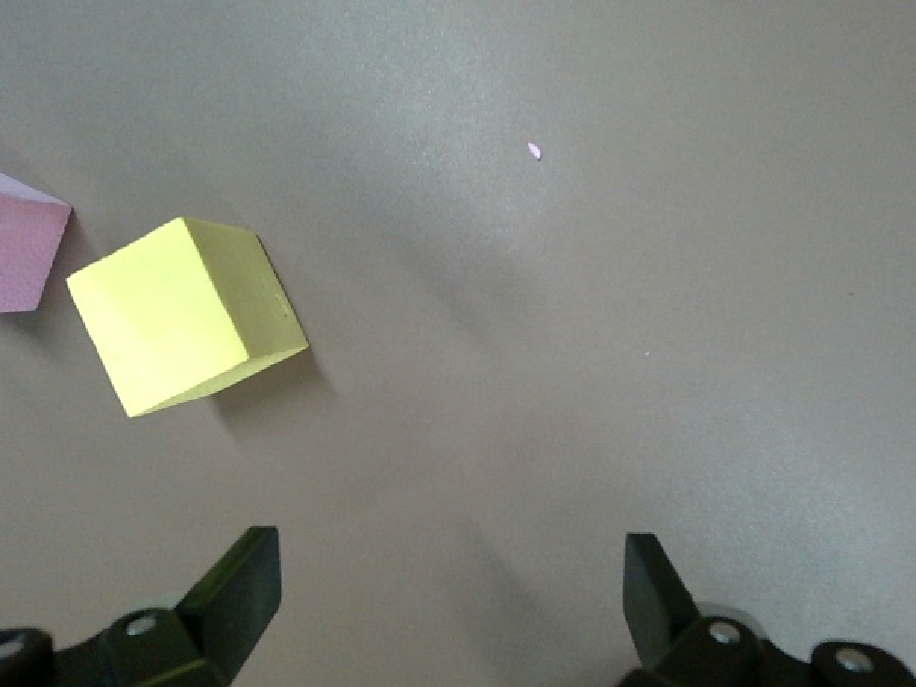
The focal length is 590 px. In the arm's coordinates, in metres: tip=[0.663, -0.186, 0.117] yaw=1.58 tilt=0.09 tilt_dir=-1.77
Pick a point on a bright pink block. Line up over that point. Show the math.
Bright pink block: at (32, 216)
Where the gripper would land: (492, 451)
Offset right in the image ≈ -0.217 m
Offset up in the image ≈ 0.116 m
Image right, in the arm's axes = (cos(yaw), sin(yaw)) = (cos(1.58), sin(1.58)) = (-0.009, 1.000)
Image up, in the arm's axes = (-sin(yaw), cos(yaw)) = (-1.000, -0.009)
Move = offset right × image right + offset up × image up = -0.217 × (-0.009, 1.000) + 0.116 × (-1.000, -0.009) = (-0.114, -0.218) m
Goal = tip + move = (0.663, -0.186) + (-0.114, -0.218) = (0.549, -0.404) m
Length of the move = √((-0.114)² + (-0.218)²) = 0.246 m
Already lined up (within 0.02 m)? 0.246 ≥ 0.02, so no
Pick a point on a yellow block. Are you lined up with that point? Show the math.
Yellow block: at (187, 314)
Where the gripper would land: (492, 451)
Offset right in the image ≈ -0.116 m
Offset up in the image ≈ 0.069 m
Image right, in the arm's axes = (cos(yaw), sin(yaw)) = (cos(1.58), sin(1.58)) = (-0.009, 1.000)
Image up, in the arm's axes = (-sin(yaw), cos(yaw)) = (-1.000, -0.009)
Move = offset right × image right + offset up × image up = -0.116 × (-0.009, 1.000) + 0.069 × (-1.000, -0.009) = (-0.068, -0.117) m
Goal = tip + move = (0.663, -0.186) + (-0.068, -0.117) = (0.595, -0.303) m
Length of the move = √((-0.068)² + (-0.117)²) = 0.135 m
Lined up (within 0.02 m)? 0.135 ≥ 0.02, so no
